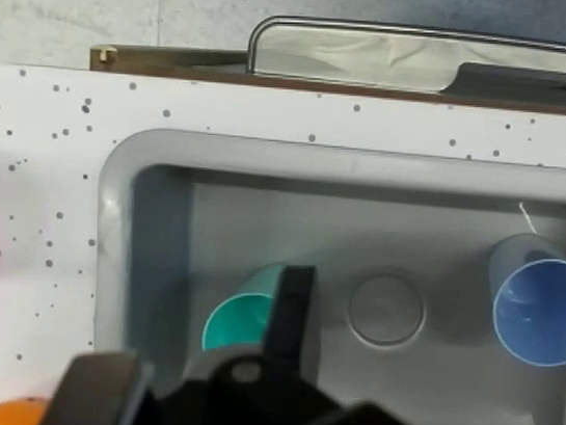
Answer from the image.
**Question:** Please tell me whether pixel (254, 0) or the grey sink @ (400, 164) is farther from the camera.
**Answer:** pixel (254, 0)

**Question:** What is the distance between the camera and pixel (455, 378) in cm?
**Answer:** 39.4

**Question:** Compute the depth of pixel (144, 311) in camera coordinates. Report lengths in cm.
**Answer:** 37.0

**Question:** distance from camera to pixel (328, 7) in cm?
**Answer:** 84.5

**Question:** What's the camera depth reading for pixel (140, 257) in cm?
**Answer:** 35.9

